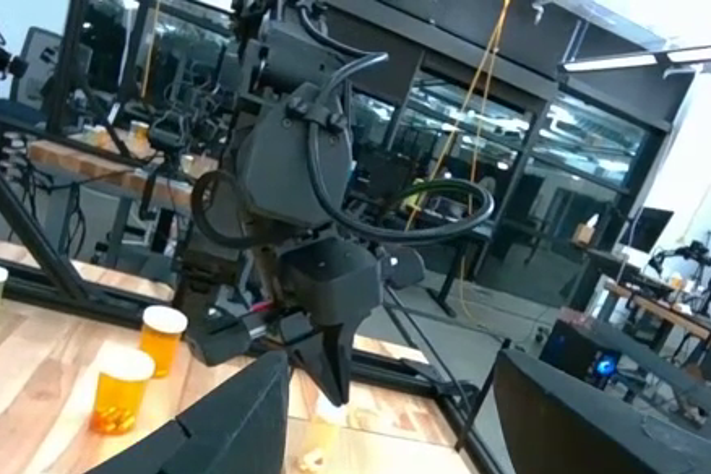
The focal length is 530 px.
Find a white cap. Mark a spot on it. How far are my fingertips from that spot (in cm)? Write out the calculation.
Where the fingertips would meet: at (406, 377), depth ≈ 10.9 cm
White cap: at (164, 317), depth ≈ 57.6 cm
Ahead = object depth - fingertip depth = 57.6 - 10.9 = 46.7 cm
Right of the fingertips ≈ -21.8 cm
Down from the fingertips ≈ 1.4 cm
Distance = √(ahead² + right² + down²) = √(46.7² + (-21.8)² + 1.4²) = 51.6 cm
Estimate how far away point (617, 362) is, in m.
3.491
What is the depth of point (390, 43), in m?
4.544
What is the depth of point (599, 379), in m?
3.502
